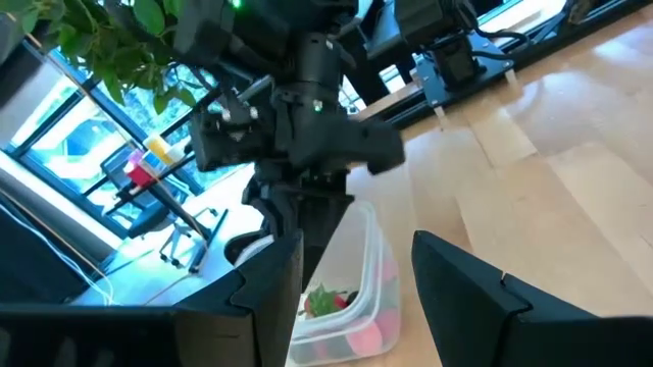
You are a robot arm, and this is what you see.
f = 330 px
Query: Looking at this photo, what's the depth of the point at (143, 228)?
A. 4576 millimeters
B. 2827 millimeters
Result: B. 2827 millimeters
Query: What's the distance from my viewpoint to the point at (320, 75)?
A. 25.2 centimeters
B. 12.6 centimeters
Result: A. 25.2 centimeters
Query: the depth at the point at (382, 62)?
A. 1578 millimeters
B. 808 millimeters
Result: B. 808 millimeters
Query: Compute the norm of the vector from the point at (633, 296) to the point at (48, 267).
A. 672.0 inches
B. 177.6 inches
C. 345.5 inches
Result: B. 177.6 inches
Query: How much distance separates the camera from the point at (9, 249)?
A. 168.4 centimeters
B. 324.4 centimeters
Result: B. 324.4 centimeters
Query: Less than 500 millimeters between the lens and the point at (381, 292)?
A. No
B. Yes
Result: B. Yes
